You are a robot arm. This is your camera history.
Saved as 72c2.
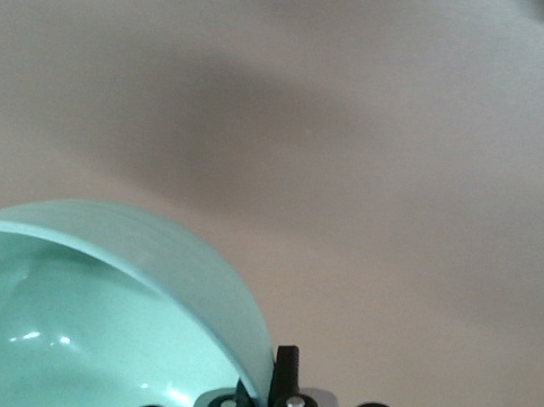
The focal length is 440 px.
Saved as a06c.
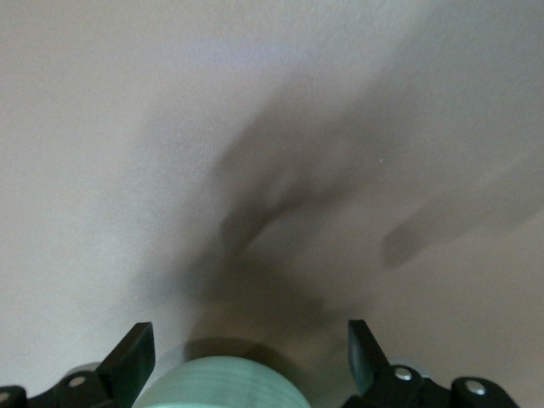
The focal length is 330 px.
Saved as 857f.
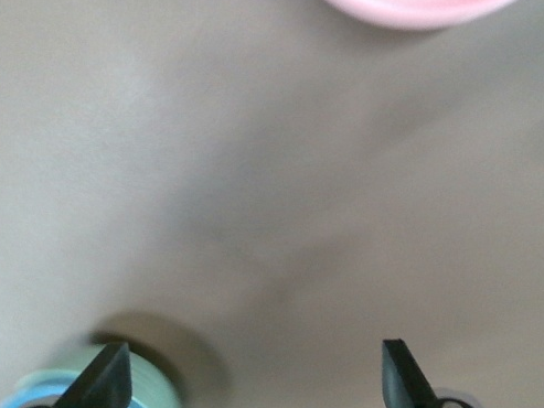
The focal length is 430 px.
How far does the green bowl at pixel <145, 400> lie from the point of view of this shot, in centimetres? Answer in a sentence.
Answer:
The z-distance from the camera to the green bowl at pixel <145, 400> is 32.8 cm.
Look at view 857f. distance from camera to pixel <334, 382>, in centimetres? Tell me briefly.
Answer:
Pixel <334, 382> lies at roughly 34.8 cm from the camera.
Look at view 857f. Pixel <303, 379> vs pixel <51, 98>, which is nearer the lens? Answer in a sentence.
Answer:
Looking at pixel <303, 379> and pixel <51, 98>, the camera sits closer to pixel <51, 98>.
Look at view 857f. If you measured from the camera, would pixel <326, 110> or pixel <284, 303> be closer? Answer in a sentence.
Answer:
Of pixel <326, 110> and pixel <284, 303>, the shallower in depth is pixel <326, 110>.
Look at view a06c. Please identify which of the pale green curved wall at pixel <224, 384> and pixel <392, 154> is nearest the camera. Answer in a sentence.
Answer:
Depth-wise, of the pale green curved wall at pixel <224, 384> and pixel <392, 154>, the nearer is pixel <392, 154>.
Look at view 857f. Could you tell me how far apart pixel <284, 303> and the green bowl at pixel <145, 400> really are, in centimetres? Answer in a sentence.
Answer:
Going straight from pixel <284, 303> to the green bowl at pixel <145, 400> covers 12.8 cm.
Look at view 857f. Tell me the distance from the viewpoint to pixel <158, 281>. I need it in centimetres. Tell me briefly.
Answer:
In camera coordinates, pixel <158, 281> has a depth of 34.0 cm.
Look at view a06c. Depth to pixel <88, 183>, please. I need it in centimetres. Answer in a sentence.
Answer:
The distance between the camera and pixel <88, 183> comes out to 18.2 cm.
